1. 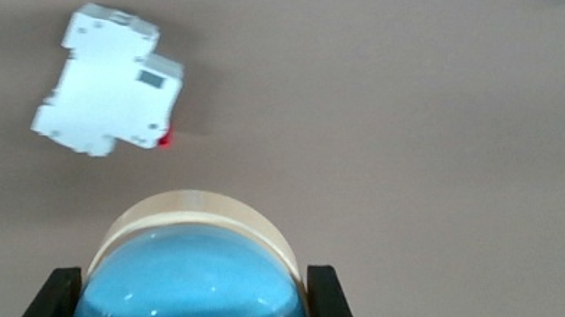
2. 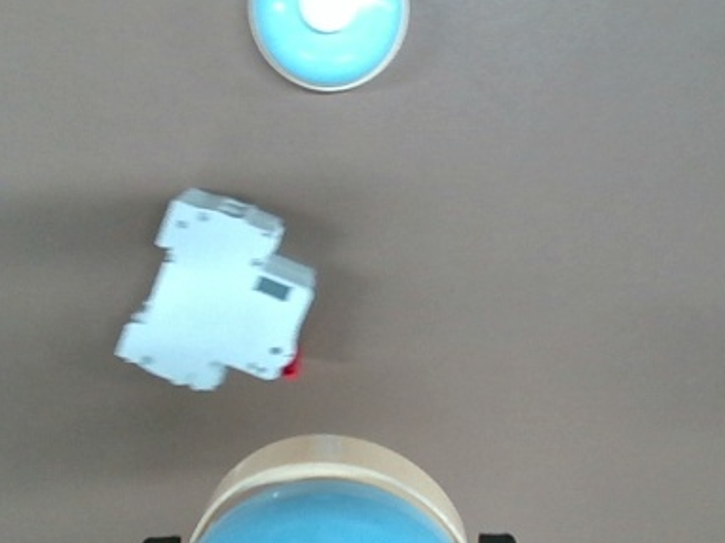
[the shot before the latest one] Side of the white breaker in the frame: left.
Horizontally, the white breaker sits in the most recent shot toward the left.
